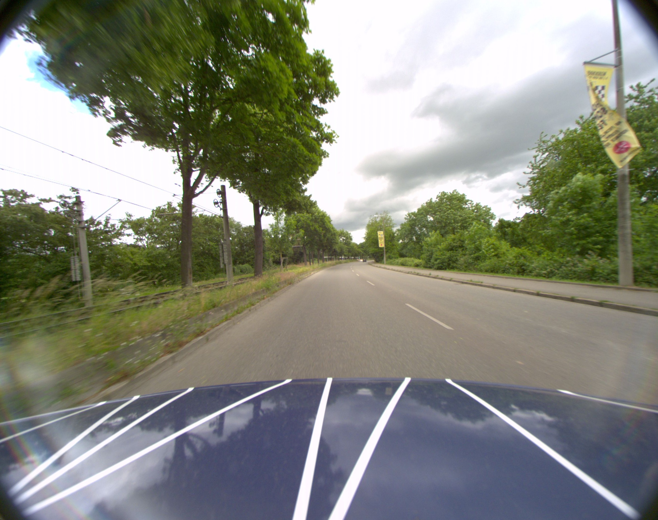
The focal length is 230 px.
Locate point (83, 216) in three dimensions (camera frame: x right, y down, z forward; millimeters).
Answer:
(-16871, -3148, 15792)

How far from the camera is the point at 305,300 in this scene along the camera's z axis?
1002 cm

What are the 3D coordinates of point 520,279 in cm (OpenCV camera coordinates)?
(1040, 91, 1265)

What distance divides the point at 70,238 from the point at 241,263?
118 feet

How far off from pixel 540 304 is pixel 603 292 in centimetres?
286

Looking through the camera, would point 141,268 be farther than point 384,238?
No

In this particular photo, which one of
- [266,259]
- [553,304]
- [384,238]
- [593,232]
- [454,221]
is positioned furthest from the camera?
[266,259]

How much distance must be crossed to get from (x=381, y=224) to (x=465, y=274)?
44.9 metres

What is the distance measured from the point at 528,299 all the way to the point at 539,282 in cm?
402

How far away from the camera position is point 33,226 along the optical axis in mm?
14207

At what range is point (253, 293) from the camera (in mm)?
9144

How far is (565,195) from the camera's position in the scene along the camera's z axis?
12781mm

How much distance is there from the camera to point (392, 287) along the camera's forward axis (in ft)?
44.2

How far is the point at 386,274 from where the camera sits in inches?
965

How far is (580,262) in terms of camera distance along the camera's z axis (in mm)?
11468

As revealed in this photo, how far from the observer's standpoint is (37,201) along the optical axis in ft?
52.3

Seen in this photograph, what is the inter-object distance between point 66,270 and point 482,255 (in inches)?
1163

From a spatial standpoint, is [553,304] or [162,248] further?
[162,248]

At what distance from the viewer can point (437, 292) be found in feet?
36.4

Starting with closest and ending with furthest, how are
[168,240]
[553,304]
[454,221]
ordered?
1. [553,304]
2. [168,240]
3. [454,221]

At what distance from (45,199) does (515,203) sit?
37972 millimetres

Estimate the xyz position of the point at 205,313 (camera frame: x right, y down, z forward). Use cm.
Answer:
(-318, 129, 588)

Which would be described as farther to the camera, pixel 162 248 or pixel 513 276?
pixel 162 248
